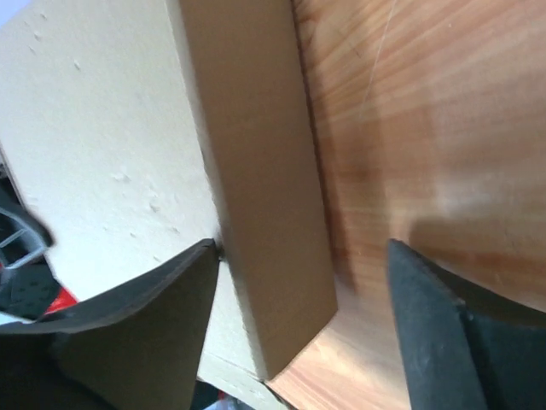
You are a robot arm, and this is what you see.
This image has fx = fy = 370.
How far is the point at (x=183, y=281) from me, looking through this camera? Depth: 0.107 meters.
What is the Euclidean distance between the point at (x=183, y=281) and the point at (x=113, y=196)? It's about 0.114 meters.
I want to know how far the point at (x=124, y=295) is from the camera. I'd estimate 0.091 meters.
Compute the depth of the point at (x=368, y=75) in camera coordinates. It's roughly 0.142 meters from the lens.
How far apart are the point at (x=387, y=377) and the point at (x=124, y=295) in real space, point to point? It comes to 0.168 meters.
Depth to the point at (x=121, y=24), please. The point at (x=121, y=24) sits about 0.148 meters away.
